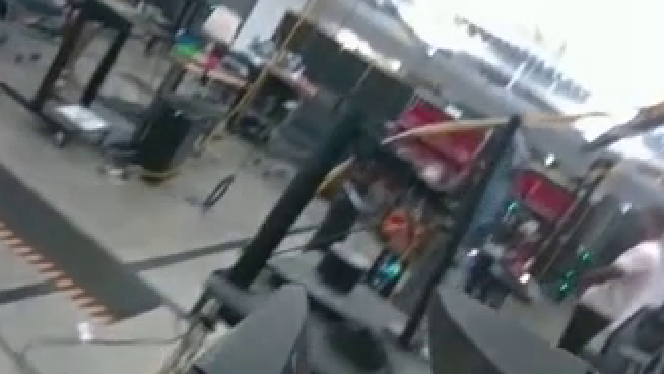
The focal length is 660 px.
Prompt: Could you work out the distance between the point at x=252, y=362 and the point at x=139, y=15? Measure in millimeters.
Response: Roughly 4578 millimeters

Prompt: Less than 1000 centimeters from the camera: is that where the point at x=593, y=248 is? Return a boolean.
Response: True

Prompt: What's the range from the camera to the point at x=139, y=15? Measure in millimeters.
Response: Roughly 4320 millimeters

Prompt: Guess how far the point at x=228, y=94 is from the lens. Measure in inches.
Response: Roughly 211.4 inches

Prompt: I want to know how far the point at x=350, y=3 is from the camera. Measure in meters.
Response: Roughly 5.085 meters

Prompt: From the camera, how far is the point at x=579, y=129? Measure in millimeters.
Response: Roughly 4921 millimeters

